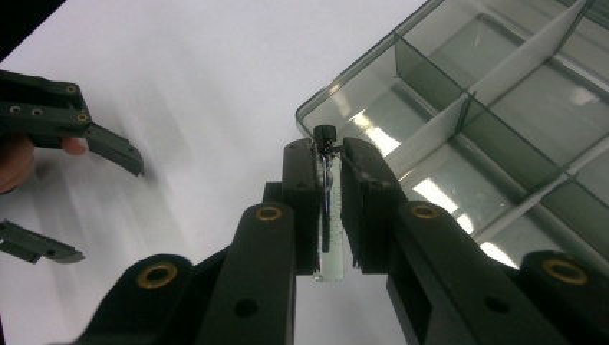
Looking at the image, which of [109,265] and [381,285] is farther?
[109,265]

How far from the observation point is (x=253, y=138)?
214mm

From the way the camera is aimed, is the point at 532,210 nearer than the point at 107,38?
Yes

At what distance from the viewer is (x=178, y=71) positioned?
25.6 cm

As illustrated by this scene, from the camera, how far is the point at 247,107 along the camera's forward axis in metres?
0.223

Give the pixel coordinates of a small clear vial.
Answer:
(328, 216)

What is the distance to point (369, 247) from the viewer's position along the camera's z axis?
0.267ft

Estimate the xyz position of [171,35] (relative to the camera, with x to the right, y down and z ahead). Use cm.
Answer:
(-11.5, -11.9, 27.0)

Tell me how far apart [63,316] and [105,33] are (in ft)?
0.831

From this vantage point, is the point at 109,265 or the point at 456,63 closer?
the point at 456,63

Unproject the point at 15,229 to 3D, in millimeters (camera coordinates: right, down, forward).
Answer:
(-152, 30, 163)

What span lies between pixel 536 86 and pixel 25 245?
28.1 centimetres

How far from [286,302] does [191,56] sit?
253 millimetres

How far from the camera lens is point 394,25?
202 mm

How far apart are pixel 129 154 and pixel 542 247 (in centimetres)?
23.5

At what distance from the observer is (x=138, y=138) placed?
25.0cm

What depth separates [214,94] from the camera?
0.237 meters

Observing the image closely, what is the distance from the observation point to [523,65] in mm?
148
